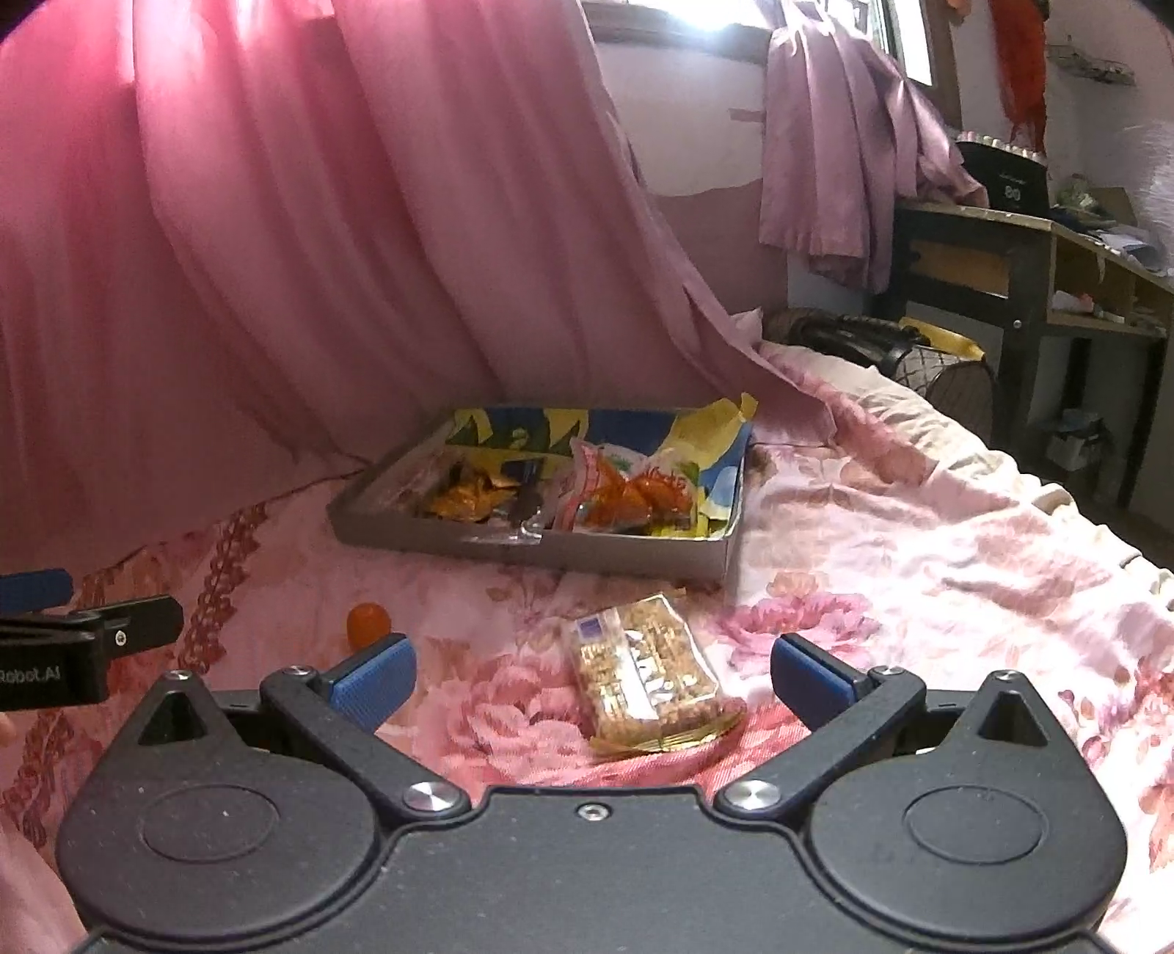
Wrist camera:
<question>Suppose a gust pushed the gold wrapper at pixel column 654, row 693 leftward in the camera's view. Would that bring it nearer to the lilac drape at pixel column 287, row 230 side to side?</question>
<answer>yes</answer>
<question>For someone facing the camera, would it be right to tell them the lilac drape is on their left compared to the gold wrapper?</question>
<answer>no</answer>
<question>If this were one lens of a stereo pair, which would show the larger disparity between left and right images: the gold wrapper or the lilac drape?</question>
<answer>the gold wrapper</answer>
